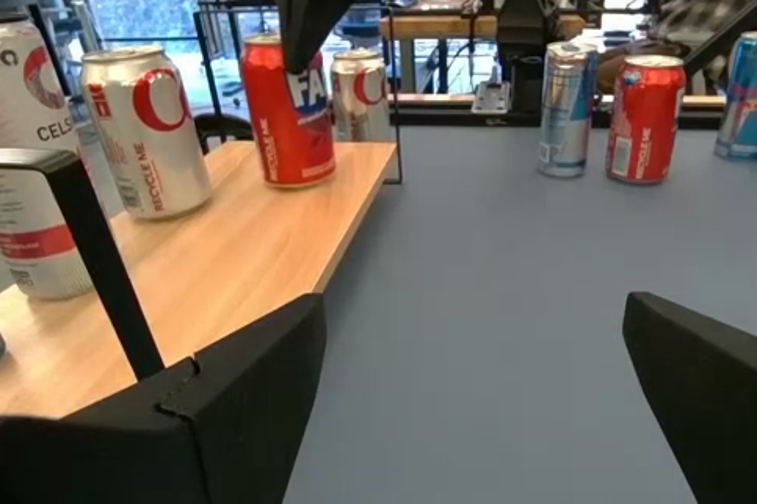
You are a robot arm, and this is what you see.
Question: How far must the jaws travel forward to reach the level of the red can near 651,83? Report lengths in millimeters.
Answer: 401

Question: How far must the jaws travel forward to reach the level of the silver-and-red cola can near 132,80? Report lengths in millimeters.
Answer: 253

Question: Side offset from my fingertips to the silver-and-red cola can near 132,80? Report lengths in millimeters.
Answer: left: 209

Question: The red can near 651,83 left of the gripper?
Answer: nope

Question: What's the tool-frame vertical offset between the gripper's line and the silver-and-red cola can near 132,80? Report lengths in millimeters.
Answer: up: 33

